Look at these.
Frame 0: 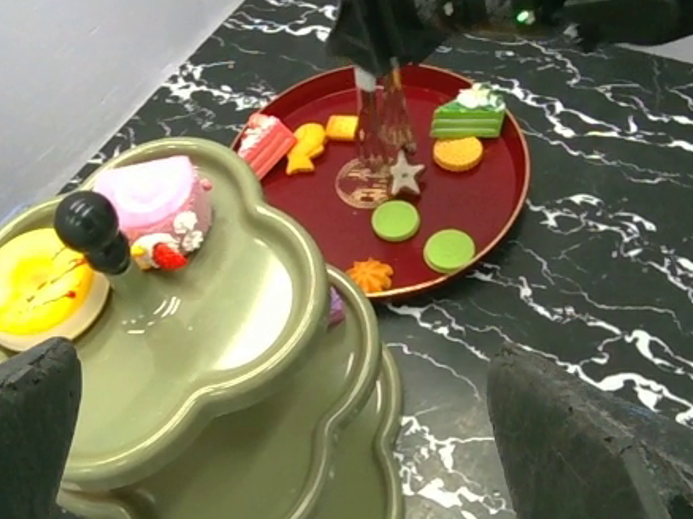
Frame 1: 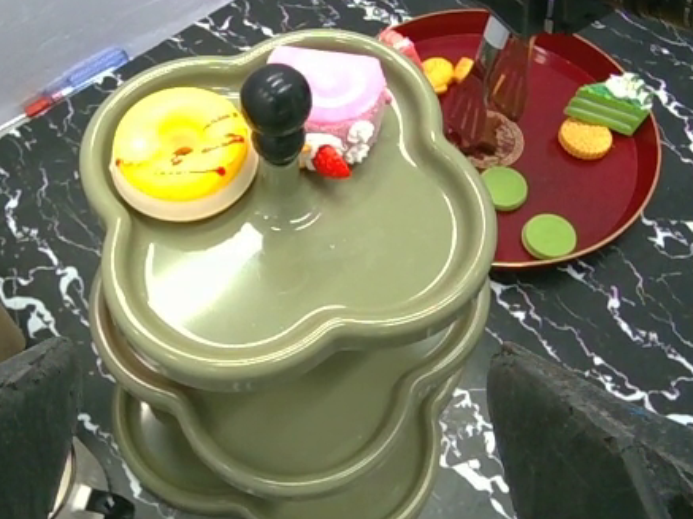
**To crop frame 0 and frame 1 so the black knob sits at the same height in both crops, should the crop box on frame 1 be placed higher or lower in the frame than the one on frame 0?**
higher

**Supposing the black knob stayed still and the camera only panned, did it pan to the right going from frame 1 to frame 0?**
yes

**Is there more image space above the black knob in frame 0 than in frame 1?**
yes

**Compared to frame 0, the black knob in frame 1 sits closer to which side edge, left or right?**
right

